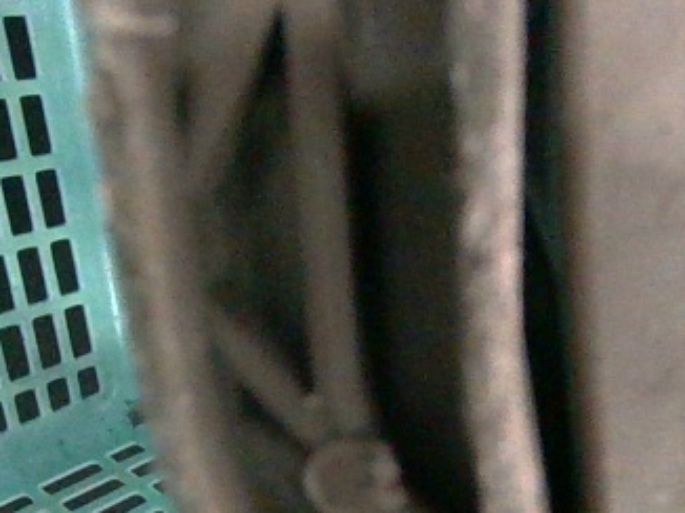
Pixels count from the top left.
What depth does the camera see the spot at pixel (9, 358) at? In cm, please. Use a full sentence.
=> Relative to the camera, the spot at pixel (9, 358) sits at a depth of 17.9 cm.
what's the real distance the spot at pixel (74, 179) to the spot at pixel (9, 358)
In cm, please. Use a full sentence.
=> In the real scene, the spot at pixel (74, 179) and the spot at pixel (9, 358) are separated by 4.0 cm, point to point.
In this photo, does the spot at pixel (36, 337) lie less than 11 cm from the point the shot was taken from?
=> No
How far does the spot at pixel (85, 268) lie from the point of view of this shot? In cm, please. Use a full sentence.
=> Looking through the camera, the spot at pixel (85, 268) is about 18.9 cm away.
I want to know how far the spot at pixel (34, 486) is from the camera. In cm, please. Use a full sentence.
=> The spot at pixel (34, 486) appears at a camera distance of 18.2 cm.
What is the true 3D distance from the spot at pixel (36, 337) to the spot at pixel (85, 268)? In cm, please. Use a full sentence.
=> The estimated distance from the spot at pixel (85, 268) to the spot at pixel (36, 337) is 1.8 cm.
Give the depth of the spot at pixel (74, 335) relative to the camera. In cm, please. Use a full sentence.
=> The scene depth at the spot at pixel (74, 335) is 18.9 cm.
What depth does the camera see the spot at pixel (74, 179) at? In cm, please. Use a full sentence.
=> Along the camera's viewing axis, the spot at pixel (74, 179) is 18.4 cm out.
